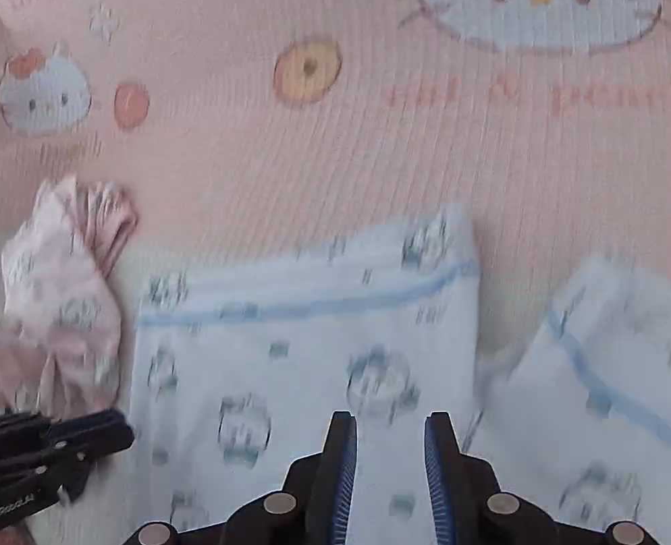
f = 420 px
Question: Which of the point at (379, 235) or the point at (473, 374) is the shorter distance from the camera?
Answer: The point at (473, 374)

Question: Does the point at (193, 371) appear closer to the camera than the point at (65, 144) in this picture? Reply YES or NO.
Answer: YES

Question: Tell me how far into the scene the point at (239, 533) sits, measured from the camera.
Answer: Around 6.2 cm

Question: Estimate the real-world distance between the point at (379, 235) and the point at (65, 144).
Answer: Around 44.8 cm

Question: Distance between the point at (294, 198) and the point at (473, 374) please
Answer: Around 15.7 cm

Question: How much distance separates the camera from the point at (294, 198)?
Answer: Around 26.7 cm

